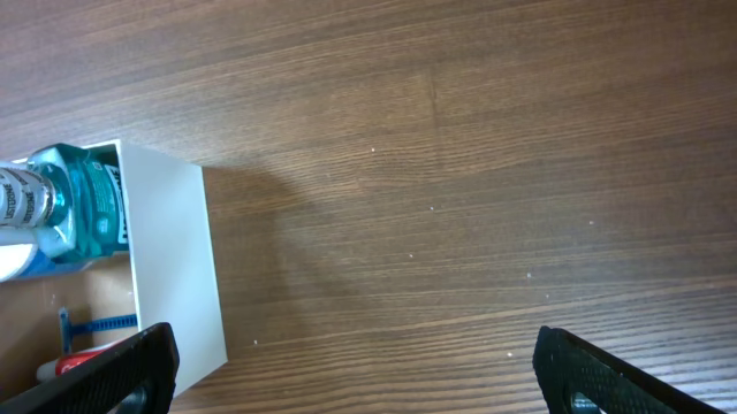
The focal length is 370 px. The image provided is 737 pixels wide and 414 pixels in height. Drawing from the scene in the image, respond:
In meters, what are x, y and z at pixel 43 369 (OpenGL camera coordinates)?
(-0.308, -0.157, -0.355)

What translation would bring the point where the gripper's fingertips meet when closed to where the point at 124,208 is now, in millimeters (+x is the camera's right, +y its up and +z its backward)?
(-167, 33, -163)

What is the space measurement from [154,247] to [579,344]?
276 millimetres

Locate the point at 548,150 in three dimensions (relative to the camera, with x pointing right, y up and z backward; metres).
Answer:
(0.157, 0.048, -0.319)

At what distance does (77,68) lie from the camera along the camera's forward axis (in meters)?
0.385

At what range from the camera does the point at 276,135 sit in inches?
13.81

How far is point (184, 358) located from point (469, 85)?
321 millimetres

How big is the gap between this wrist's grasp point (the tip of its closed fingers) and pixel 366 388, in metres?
0.258

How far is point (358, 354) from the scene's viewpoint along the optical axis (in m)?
0.325

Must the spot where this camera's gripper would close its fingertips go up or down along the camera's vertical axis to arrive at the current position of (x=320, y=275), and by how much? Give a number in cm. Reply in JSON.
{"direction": "down", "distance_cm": 2.7}

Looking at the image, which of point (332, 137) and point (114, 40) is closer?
point (332, 137)

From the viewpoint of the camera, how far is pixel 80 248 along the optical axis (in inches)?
8.80

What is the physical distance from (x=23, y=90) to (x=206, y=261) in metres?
0.282

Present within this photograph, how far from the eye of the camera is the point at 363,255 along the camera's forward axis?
33.1 cm

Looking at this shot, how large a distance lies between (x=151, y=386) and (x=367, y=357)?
26.2cm

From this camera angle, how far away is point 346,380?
324mm

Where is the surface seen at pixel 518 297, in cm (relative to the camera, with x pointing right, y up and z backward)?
(12.9, -7.7, -31.2)

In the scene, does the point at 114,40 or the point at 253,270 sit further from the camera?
the point at 114,40

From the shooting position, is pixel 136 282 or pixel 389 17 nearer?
pixel 136 282

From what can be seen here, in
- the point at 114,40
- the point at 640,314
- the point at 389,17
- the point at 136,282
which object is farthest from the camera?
the point at 114,40

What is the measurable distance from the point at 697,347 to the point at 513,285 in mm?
146

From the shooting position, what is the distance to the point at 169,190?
0.303 metres

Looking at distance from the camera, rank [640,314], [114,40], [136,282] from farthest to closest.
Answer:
[114,40]
[640,314]
[136,282]

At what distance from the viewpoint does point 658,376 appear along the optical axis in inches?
11.58

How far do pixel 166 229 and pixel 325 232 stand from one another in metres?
0.128

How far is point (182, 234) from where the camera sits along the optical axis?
0.307 meters

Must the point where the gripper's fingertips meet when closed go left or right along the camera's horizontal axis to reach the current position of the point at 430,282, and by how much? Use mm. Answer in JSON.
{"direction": "right", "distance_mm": 56}
